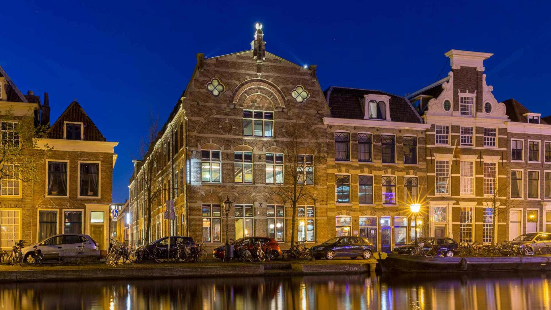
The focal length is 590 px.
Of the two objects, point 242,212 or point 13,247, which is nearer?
point 13,247

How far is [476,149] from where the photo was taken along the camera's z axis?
46594mm

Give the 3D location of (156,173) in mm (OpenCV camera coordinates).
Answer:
(-11396, 1796, 56375)

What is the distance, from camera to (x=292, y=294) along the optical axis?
20875mm

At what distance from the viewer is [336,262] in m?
31.8

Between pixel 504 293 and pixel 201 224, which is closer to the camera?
pixel 504 293

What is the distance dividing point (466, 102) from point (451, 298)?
29.6m

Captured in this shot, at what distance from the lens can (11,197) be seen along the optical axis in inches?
1506

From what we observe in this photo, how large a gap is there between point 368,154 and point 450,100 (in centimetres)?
821

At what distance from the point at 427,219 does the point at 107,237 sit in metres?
23.7

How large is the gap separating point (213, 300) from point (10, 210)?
79.4 ft

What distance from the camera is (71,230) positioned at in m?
39.1

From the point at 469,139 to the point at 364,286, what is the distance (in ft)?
86.4

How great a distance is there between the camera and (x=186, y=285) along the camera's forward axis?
2370 centimetres

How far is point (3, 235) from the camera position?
37750 mm

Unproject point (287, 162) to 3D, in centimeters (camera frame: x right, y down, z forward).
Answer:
(90, 53, 4247)

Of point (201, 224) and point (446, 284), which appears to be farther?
point (201, 224)

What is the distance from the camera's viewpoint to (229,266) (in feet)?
91.5

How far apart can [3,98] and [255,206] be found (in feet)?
59.7

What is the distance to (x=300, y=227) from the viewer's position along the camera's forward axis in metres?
42.4

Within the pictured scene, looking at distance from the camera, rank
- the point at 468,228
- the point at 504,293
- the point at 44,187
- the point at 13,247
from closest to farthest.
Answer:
the point at 504,293 → the point at 13,247 → the point at 44,187 → the point at 468,228

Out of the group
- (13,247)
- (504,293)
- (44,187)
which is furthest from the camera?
(44,187)

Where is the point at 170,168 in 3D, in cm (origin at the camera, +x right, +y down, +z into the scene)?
(-831, 104, 4688)
